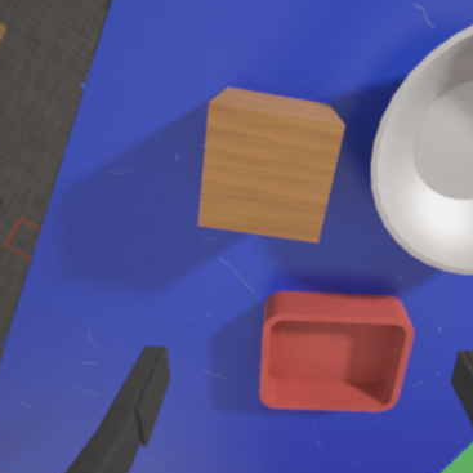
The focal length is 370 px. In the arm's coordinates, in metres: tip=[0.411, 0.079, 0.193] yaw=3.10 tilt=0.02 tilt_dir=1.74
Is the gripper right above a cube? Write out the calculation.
Cube: pixel (268, 164)
Where the gripper would land: (297, 202)
Offset right in the image ~ -0.015 m
Offset up in the image ~ 0.039 m
Image right, in the arm's axes = (cos(yaw), sin(yaw)) = (cos(3.10), sin(3.10)) = (-0.999, 0.042)
Image up, in the arm's axes = (-sin(yaw), cos(yaw)) = (-0.042, -0.999)
Move = offset right * image right + offset up * image up = -0.015 * (-0.999, 0.042) + 0.039 * (-0.042, -0.999) = (0.013, -0.040) m
Goal = tip + move = (0.411, 0.079) + (0.013, -0.040) = (0.424, 0.039) m
Distance to move = sqrt(0.013**2 + (-0.040)**2) = 0.042 m
Lined up (within 0.02 m)? 0.042 >= 0.02, so no
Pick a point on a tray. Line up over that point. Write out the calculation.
Tray: pixel (334, 351)
Where the gripper would land: (297, 202)
Offset right in the image ~ 0.030 m
Offset up in the image ~ -0.108 m
Image right, in the arm's axes = (cos(yaw), sin(yaw)) = (cos(3.10), sin(3.10)) = (-0.999, 0.042)
Image up, in the arm's axes = (-sin(yaw), cos(yaw)) = (-0.042, -0.999)
Move = offset right * image right + offset up * image up = 0.030 * (-0.999, 0.042) + (-0.108) * (-0.042, -0.999) = (-0.025, 0.109) m
Goal = tip + move = (0.411, 0.079) + (-0.025, 0.109) = (0.386, 0.188) m
Distance to move = sqrt((-0.025)**2 + 0.109**2) = 0.112 m
Lined up before the move (within 0.02 m)? 0.112 >= 0.02, so no
